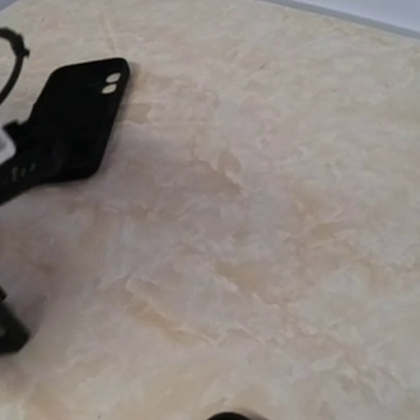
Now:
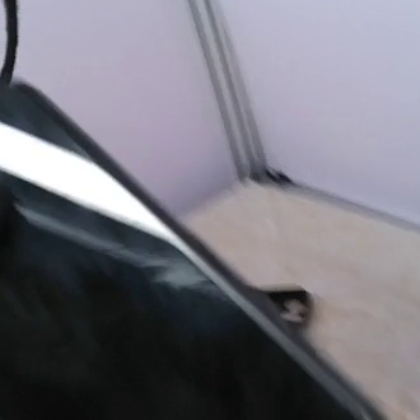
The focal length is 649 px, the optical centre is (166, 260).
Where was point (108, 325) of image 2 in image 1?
moved
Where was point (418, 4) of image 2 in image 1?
out of view
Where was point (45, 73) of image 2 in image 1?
out of view
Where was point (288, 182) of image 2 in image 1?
out of view
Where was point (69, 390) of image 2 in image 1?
moved
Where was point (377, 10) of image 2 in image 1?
out of view
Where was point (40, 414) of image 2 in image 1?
moved
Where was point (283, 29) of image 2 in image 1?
out of view
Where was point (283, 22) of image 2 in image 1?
out of view
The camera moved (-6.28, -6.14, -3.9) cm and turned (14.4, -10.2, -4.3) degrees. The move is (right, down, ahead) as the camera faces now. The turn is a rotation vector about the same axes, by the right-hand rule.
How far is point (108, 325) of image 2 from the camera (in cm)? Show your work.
Match in image 1: it moved, so can't triangulate
Estimated depth ≈ 14.4 cm
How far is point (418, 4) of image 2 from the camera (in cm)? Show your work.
Match in image 1: out of view, so can't triangulate
Estimated depth ≈ 56.5 cm
